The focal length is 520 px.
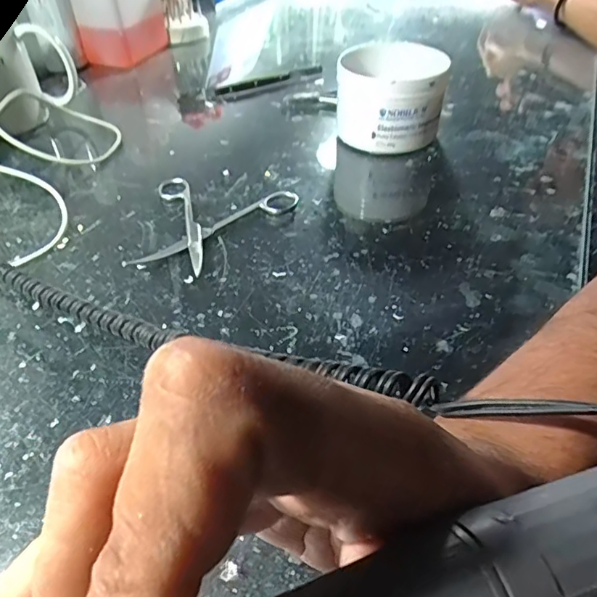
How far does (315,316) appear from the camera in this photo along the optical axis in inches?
12.46

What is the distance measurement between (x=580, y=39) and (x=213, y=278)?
63.8 centimetres

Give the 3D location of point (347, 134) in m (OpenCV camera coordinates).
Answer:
(0.042, -0.141, 0.473)

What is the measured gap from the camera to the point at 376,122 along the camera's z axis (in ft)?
1.478

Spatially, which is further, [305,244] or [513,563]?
[305,244]

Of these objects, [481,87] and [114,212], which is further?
[481,87]

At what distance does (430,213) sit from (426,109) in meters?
0.103

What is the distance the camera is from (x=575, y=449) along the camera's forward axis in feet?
0.533

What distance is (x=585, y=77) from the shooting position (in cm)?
70.1

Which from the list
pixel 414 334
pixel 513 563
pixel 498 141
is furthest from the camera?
pixel 498 141

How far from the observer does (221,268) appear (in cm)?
35.4

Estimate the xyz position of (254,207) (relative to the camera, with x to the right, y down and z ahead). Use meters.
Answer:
(-0.033, -0.068, 0.406)

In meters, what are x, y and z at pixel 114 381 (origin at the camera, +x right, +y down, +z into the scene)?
(-0.101, 0.046, 0.281)

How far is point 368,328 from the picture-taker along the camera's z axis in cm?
30.7

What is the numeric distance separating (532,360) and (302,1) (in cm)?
107.2

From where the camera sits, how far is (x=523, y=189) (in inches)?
16.39

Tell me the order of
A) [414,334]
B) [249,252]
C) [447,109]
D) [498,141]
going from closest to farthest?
[414,334]
[249,252]
[498,141]
[447,109]

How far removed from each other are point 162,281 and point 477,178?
26.1 centimetres

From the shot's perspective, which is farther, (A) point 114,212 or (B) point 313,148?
(B) point 313,148

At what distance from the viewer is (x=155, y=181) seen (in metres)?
0.445

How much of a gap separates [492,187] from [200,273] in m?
0.235

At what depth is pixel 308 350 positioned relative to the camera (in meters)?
0.295

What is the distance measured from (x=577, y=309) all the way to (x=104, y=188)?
0.360 m
